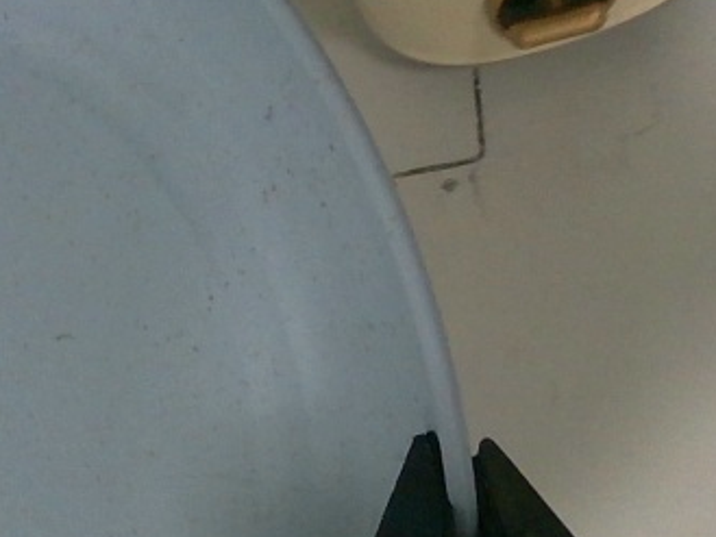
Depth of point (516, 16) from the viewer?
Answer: 262 mm.
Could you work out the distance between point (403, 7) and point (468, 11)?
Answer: 21 mm.
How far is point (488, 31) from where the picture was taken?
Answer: 275 mm.
